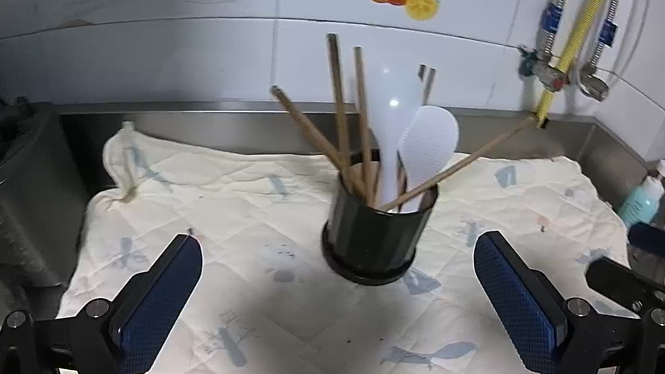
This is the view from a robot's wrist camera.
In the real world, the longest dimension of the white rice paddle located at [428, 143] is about 8.6 cm.
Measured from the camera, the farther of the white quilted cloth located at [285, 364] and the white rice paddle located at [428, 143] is the white rice paddle.
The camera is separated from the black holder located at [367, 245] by 31.5 cm.
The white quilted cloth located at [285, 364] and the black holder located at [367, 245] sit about 14.1 cm from each other.
